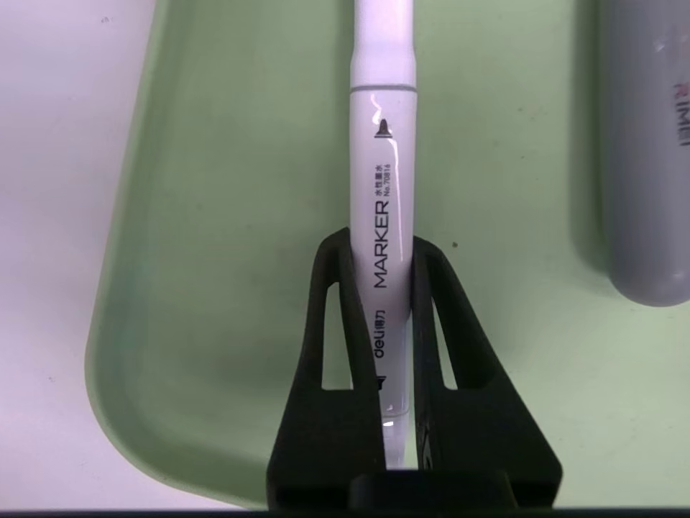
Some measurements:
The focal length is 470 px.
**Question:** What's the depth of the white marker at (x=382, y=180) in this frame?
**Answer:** 13.8 cm

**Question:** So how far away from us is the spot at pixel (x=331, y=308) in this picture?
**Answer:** 13.3 cm

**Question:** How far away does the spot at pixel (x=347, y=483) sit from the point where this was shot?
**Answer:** 8.8 cm

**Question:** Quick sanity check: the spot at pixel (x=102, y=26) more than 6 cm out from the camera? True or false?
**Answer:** true

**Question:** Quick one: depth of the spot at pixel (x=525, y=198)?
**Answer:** 12.7 cm

